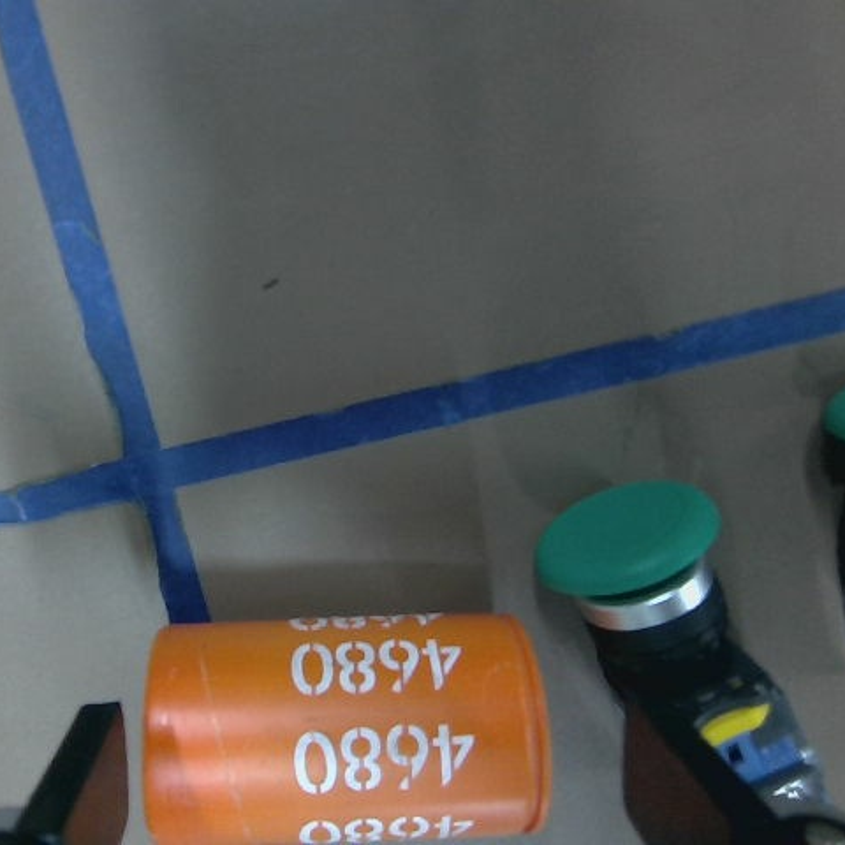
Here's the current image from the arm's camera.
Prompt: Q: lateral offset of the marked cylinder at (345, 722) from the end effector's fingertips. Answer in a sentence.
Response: The TCP must translate sideways to align with the marked cylinder at (345, 722), by 0.4 cm to the left.

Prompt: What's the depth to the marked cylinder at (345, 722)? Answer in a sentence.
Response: Measured from the camera, the marked cylinder at (345, 722) is 15.9 cm away.

